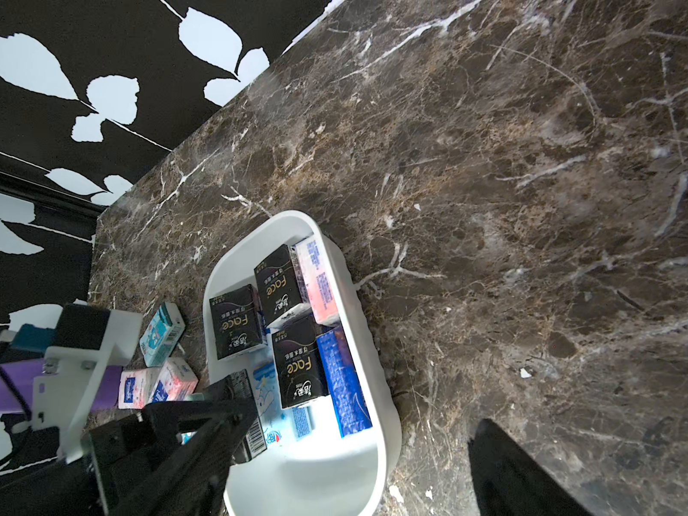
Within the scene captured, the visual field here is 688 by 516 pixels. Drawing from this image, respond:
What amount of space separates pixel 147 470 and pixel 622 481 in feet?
0.92

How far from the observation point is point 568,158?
227 millimetres

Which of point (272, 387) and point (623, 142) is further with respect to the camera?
point (272, 387)

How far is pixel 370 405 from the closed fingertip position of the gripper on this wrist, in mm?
111

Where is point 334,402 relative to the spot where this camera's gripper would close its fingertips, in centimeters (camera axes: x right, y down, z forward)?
(-0.8, 5.1, 12.8)

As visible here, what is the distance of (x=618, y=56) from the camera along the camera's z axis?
0.738ft

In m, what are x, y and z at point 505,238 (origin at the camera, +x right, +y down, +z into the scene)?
(0.132, -0.015, 0.237)

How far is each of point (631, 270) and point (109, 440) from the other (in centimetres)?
33.5

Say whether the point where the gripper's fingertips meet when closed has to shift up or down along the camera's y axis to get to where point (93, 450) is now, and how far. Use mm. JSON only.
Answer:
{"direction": "down", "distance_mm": 44}

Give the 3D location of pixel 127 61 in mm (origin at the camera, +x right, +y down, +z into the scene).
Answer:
(-342, -289, 466)

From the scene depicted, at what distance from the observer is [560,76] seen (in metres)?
0.24

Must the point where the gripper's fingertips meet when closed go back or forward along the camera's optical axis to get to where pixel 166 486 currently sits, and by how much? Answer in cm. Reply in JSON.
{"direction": "back", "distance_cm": 3.0}

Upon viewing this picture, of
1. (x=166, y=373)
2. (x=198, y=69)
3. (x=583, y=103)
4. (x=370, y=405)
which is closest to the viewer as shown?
(x=370, y=405)

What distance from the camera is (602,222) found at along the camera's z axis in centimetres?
20.6

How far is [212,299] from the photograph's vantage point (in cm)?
31.4

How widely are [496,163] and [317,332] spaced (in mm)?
207

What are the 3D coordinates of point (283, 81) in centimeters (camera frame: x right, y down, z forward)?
(-9.2, -24.7, 44.3)

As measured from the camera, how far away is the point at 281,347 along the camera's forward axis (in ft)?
0.85

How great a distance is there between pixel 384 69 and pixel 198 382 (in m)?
0.44

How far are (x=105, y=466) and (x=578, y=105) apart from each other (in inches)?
15.27

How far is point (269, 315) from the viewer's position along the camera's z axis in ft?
0.91

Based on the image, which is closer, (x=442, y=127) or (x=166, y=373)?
(x=442, y=127)

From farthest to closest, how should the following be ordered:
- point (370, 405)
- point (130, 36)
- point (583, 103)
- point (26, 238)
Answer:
point (26, 238) → point (130, 36) → point (583, 103) → point (370, 405)

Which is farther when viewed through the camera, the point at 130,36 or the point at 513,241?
the point at 130,36

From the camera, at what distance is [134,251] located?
0.58m

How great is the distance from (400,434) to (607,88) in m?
0.30

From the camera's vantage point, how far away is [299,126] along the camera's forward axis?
0.40 metres
